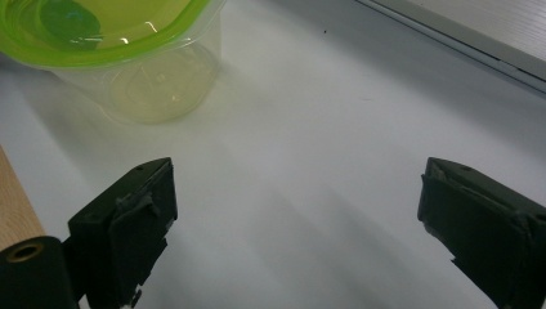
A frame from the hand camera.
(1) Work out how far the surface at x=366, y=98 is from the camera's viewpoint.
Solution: Approximately 16.4 centimetres.
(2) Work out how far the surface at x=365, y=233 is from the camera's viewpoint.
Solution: Approximately 12.8 centimetres.
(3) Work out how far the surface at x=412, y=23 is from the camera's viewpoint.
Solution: Approximately 18.4 centimetres.
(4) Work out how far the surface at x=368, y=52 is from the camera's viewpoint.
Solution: Approximately 18.1 centimetres.
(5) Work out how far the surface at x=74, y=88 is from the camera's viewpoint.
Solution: Approximately 18.2 centimetres.
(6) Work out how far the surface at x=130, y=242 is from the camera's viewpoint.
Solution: Approximately 6.6 centimetres.
